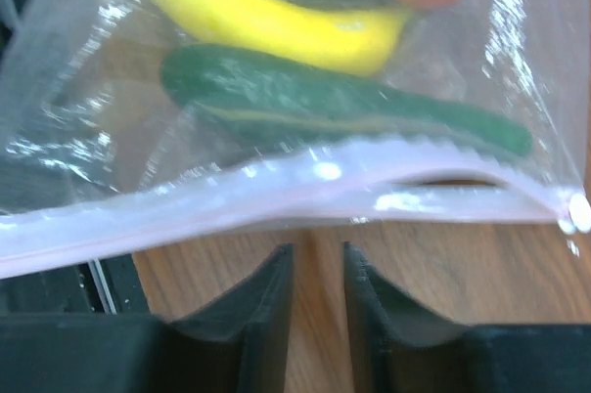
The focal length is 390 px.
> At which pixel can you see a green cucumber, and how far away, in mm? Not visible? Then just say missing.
[342, 101], 196 millimeters
